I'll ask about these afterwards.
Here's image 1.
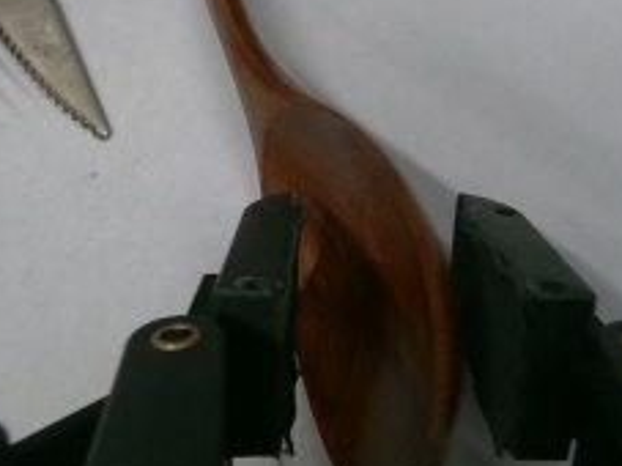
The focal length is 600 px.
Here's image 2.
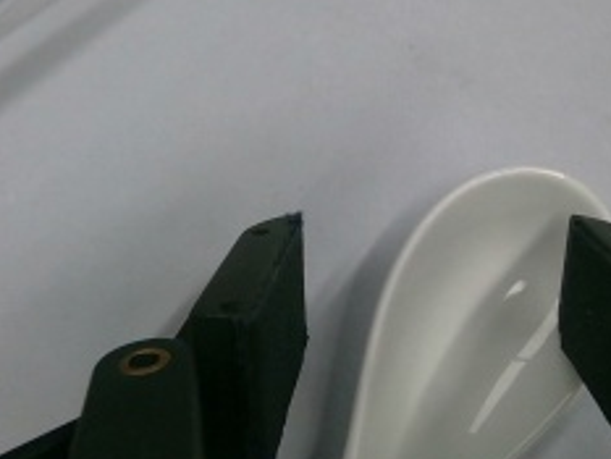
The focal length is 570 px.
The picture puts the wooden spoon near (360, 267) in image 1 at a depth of 92 mm.
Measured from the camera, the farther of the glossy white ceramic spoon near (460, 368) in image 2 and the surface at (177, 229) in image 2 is the surface at (177, 229) in image 2.
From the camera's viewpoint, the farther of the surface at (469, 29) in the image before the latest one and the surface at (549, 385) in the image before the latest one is the surface at (469, 29) in the image before the latest one.
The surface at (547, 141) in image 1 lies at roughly 117 mm from the camera.
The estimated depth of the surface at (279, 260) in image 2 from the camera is 82 mm.
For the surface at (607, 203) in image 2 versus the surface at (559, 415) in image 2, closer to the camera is the surface at (559, 415) in image 2.
